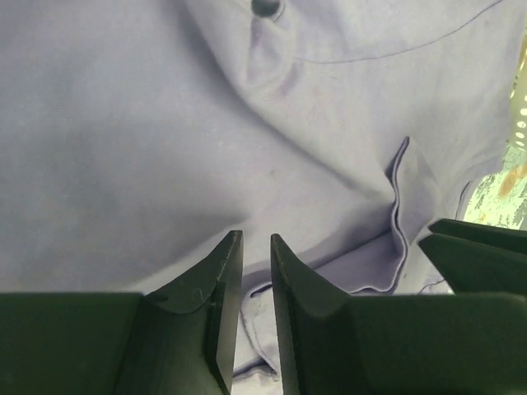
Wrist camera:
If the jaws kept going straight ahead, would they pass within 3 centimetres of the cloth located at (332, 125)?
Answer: nope
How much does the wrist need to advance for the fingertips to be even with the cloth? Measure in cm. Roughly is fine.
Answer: 5
